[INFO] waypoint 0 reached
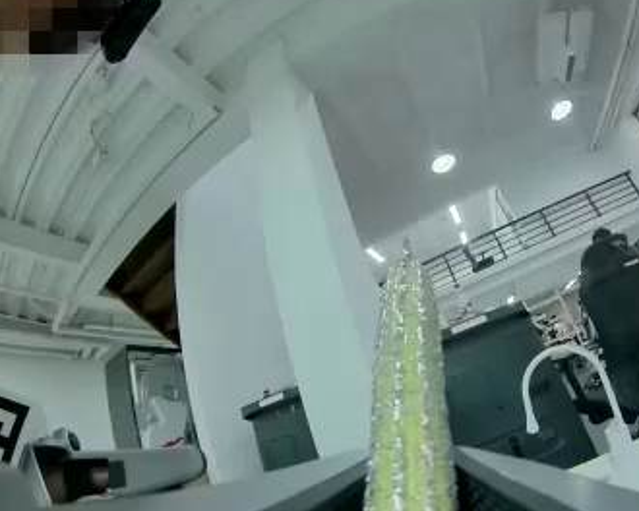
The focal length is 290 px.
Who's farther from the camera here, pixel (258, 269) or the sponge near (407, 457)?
pixel (258, 269)
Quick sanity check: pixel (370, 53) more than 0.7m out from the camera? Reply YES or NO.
YES
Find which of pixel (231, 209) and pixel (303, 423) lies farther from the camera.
pixel (231, 209)
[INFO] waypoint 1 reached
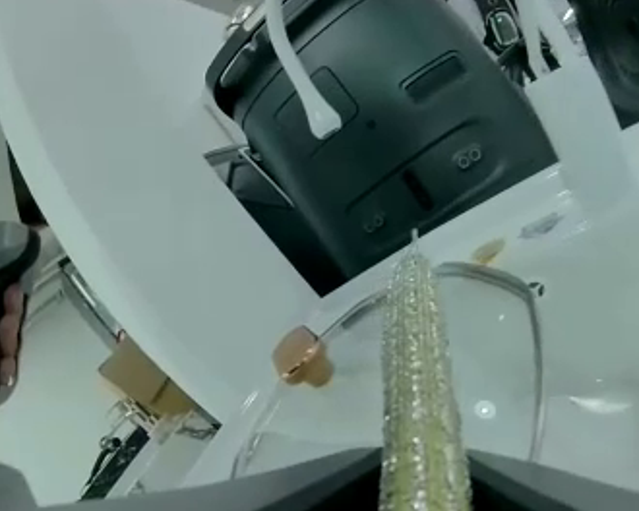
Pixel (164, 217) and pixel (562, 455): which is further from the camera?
pixel (164, 217)
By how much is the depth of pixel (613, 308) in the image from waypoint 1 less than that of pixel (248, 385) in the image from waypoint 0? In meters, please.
1.17m
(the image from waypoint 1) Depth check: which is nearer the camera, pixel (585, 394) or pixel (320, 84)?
pixel (585, 394)
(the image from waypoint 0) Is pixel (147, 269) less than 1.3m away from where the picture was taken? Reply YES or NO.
NO
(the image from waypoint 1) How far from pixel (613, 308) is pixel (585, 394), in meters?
about 0.09m
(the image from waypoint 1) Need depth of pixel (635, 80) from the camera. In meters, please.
about 0.39m
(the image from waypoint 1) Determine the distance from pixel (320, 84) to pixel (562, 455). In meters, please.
about 0.70m
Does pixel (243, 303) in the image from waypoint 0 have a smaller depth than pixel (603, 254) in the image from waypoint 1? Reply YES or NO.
NO
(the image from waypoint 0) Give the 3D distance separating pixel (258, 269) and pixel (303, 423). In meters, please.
about 0.76m
